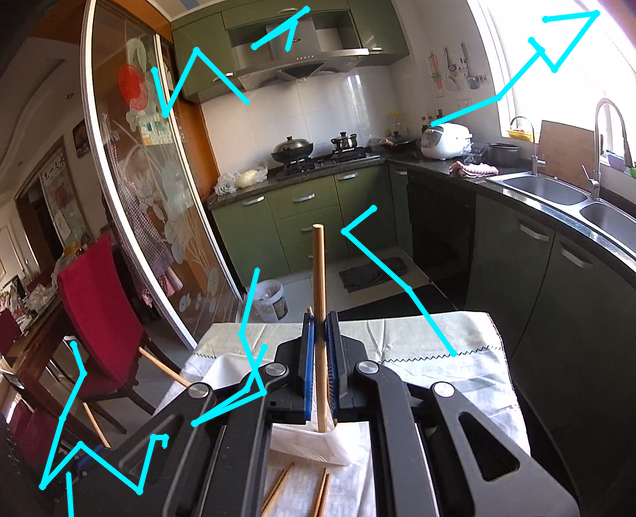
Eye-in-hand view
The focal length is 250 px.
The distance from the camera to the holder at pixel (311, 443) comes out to 0.167 m.
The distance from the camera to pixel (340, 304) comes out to 1.574 m.
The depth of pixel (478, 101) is 1.012 m.
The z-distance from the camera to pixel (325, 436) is 0.146 m.
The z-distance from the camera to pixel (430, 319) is 0.403 m.
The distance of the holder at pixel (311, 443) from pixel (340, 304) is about 1.421 m.
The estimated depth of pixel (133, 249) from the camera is 0.687 m.
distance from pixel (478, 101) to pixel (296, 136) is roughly 1.445 m
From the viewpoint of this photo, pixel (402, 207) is 1.564 m away.
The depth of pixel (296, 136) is 1.865 m.
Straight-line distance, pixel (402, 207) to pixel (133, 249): 1.547 m.
